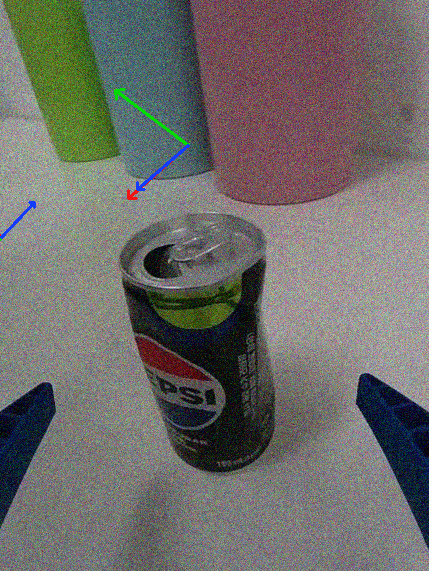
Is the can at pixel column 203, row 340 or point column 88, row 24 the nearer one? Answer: the can at pixel column 203, row 340
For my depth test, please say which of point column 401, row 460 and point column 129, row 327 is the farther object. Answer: point column 129, row 327
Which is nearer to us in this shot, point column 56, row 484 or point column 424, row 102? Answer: point column 56, row 484
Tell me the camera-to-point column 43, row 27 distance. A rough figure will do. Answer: 496 millimetres
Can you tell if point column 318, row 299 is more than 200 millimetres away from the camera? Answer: yes
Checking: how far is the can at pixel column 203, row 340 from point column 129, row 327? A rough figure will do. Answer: 151 millimetres
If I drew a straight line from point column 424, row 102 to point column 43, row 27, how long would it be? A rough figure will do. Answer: 462 millimetres
